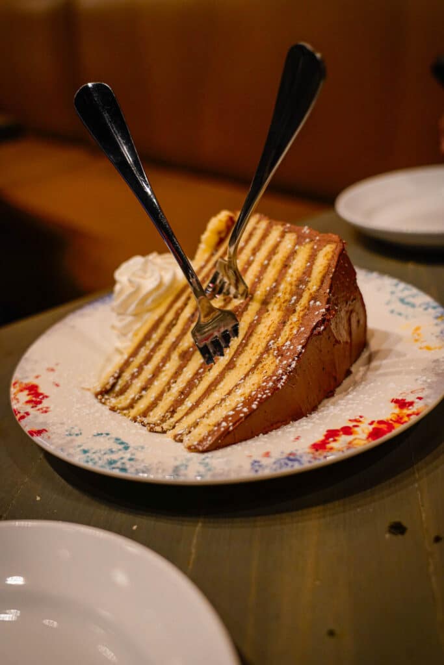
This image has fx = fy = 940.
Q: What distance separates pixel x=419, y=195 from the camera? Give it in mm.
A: ~795 mm.
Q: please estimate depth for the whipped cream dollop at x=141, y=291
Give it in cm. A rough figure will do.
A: ~60 cm.
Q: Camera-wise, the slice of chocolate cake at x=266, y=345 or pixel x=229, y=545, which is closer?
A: Pixel x=229, y=545.
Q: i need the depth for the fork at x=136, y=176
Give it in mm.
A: ~507 mm.
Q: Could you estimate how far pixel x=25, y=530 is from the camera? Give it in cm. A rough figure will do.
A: ~42 cm.
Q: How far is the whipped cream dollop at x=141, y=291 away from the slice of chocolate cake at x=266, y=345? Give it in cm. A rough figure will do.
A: ~12 cm.
